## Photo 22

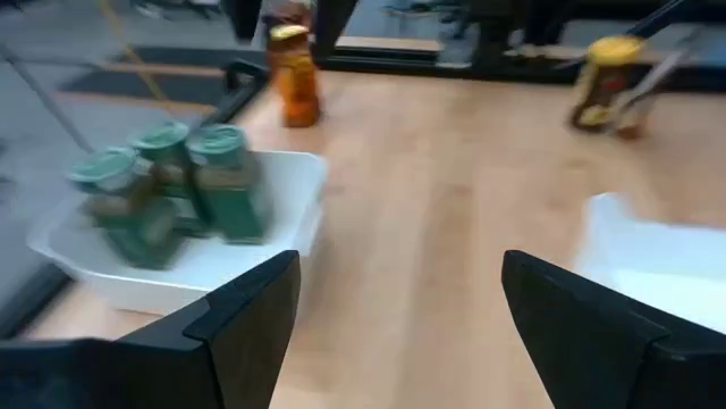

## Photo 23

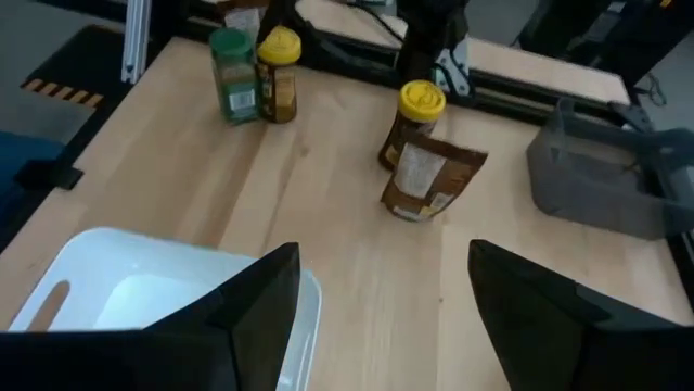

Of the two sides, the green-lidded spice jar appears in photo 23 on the left.
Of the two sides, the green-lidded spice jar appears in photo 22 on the left.
